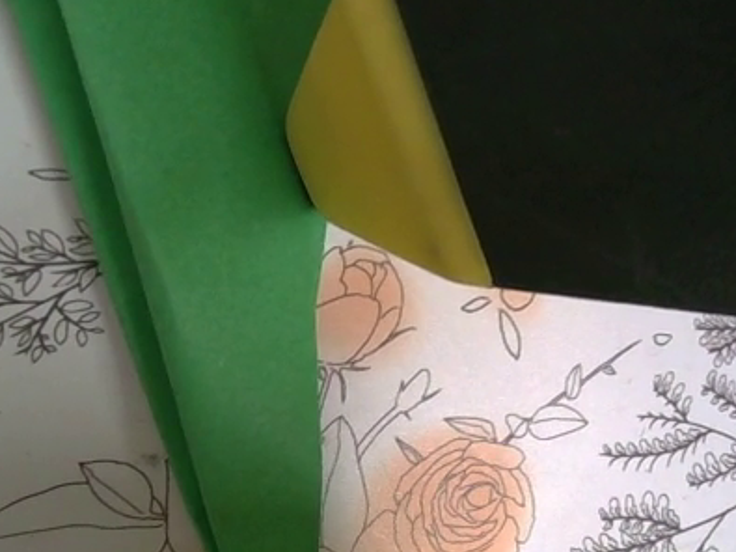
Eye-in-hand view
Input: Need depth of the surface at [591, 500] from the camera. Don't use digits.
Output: thirteen centimetres
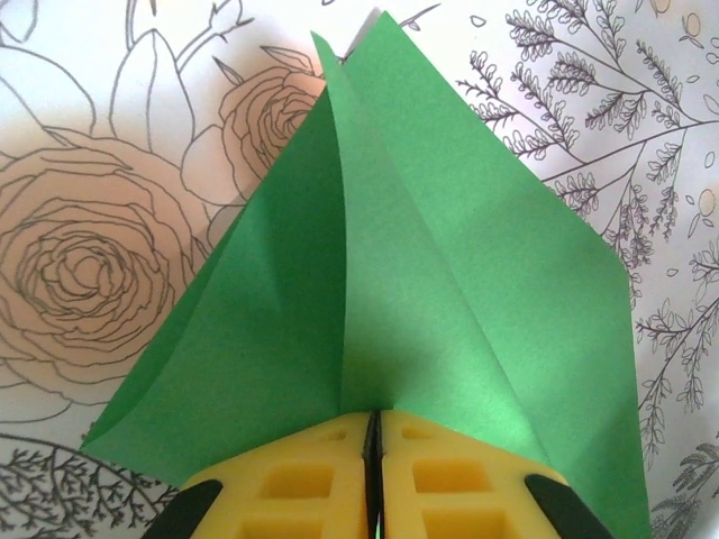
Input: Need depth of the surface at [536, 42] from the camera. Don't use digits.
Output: eleven centimetres
